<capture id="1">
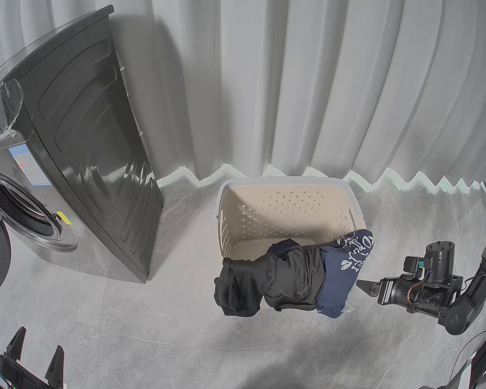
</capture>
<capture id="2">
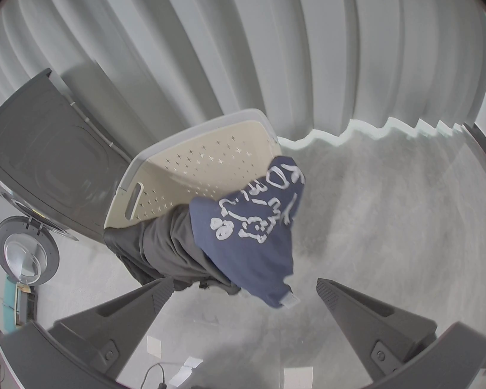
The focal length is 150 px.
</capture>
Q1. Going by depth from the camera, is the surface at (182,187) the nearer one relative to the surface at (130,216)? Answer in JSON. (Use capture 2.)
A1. {"result": false}

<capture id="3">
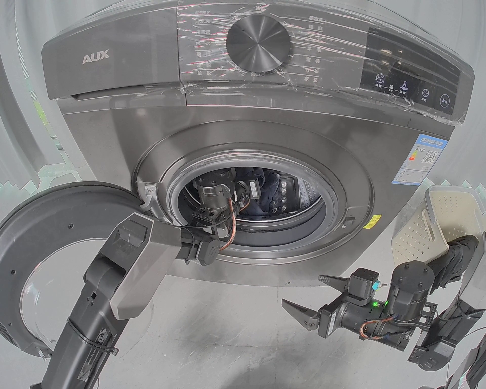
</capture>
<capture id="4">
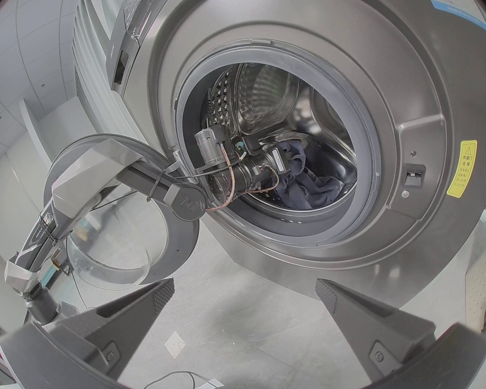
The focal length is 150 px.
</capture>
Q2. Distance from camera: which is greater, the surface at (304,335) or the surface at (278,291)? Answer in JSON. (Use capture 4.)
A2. {"result": "surface at (278,291)"}

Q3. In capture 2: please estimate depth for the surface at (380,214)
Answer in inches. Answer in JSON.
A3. {"result_in": 16.6}

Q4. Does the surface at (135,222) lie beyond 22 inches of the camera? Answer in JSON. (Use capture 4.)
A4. {"result": false}

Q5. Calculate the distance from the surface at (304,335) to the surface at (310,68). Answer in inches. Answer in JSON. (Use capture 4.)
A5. {"result_in": 23.3}

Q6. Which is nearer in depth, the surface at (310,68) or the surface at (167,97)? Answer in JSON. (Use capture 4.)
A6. {"result": "surface at (310,68)"}

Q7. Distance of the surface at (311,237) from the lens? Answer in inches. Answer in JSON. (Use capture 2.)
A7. {"result_in": 18.4}

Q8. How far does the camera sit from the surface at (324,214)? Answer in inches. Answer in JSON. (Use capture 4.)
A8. {"result_in": 10.6}

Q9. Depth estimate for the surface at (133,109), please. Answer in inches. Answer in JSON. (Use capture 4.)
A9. {"result_in": 11.3}

